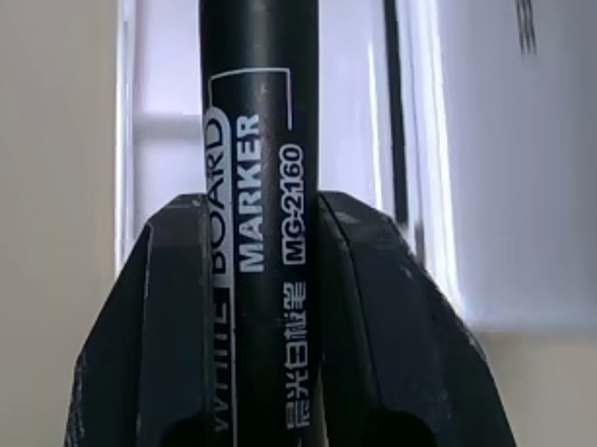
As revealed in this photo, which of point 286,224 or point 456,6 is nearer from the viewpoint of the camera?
point 286,224

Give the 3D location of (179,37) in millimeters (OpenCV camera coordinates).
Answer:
(-37, -58, 233)

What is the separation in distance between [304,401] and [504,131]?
134 mm

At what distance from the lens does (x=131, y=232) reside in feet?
0.724

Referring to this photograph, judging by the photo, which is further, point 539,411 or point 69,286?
point 539,411

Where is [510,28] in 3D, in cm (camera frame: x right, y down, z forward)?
(6.0, -5.6, 22.4)

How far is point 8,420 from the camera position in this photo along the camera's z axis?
20.4cm

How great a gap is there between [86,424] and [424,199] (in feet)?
0.557

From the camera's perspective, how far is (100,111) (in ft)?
0.735

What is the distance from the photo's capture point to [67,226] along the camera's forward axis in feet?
0.709

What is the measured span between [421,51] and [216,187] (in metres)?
0.143

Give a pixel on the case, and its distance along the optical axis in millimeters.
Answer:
[177,2], 235 millimeters

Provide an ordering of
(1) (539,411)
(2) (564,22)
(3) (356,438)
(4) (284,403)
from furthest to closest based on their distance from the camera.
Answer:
(1) (539,411) → (2) (564,22) → (4) (284,403) → (3) (356,438)

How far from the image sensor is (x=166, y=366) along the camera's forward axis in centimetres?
8.7

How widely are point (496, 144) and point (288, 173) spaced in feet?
0.414

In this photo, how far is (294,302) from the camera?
0.118 meters

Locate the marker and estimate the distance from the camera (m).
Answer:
[257,238], 0.117 m

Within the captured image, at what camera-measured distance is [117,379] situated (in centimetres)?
8.6

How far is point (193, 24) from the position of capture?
23.5cm
